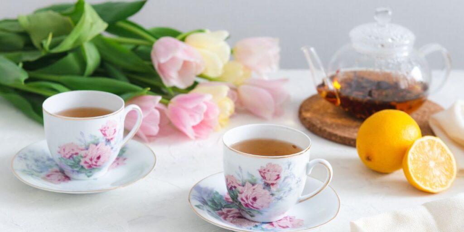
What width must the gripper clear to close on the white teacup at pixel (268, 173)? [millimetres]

98 millimetres

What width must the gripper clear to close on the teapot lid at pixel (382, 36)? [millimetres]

87 millimetres

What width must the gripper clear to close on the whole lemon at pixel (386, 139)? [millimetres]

60 millimetres

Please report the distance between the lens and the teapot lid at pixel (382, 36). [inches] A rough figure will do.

44 inches

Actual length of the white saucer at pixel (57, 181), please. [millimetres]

154 millimetres

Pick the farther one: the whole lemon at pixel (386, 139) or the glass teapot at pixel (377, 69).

The glass teapot

